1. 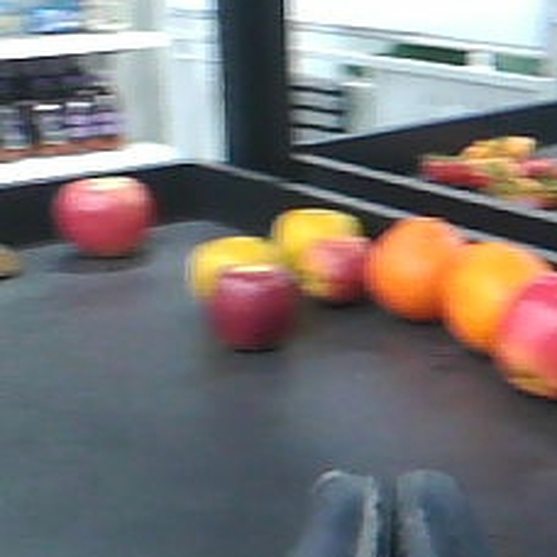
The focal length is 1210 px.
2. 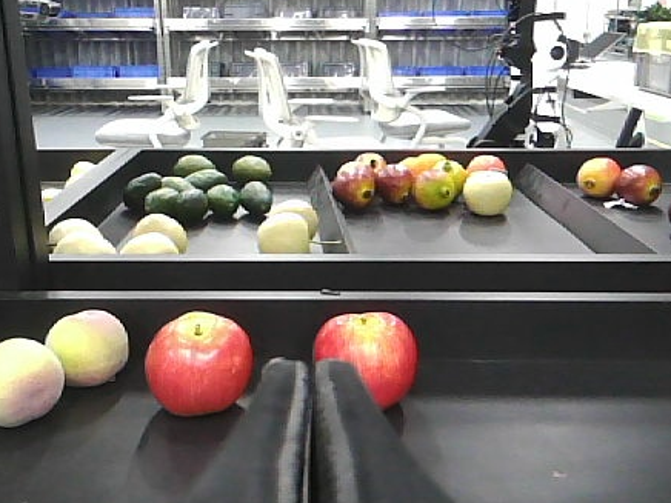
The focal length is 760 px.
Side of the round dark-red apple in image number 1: left.
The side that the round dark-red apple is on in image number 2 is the left.
